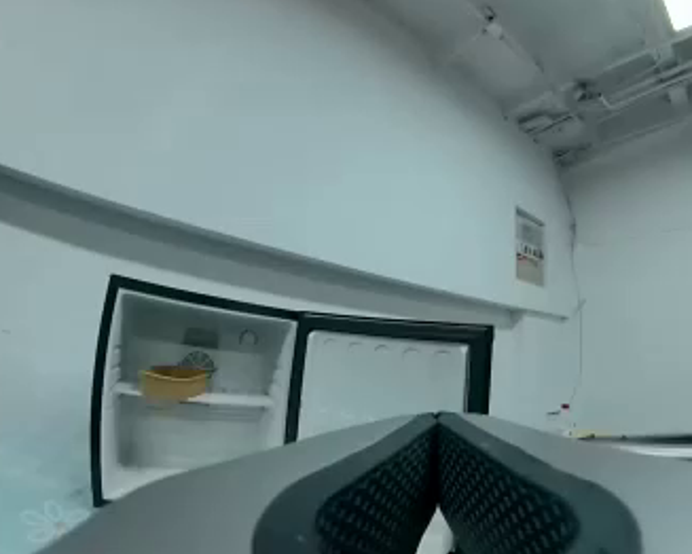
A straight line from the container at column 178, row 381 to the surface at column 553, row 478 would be 73.0 cm long.
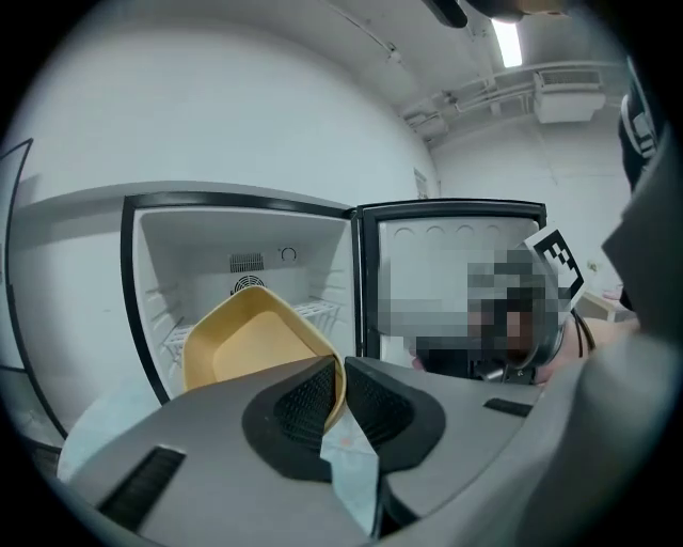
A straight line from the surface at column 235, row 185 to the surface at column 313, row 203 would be 54.9 cm long.
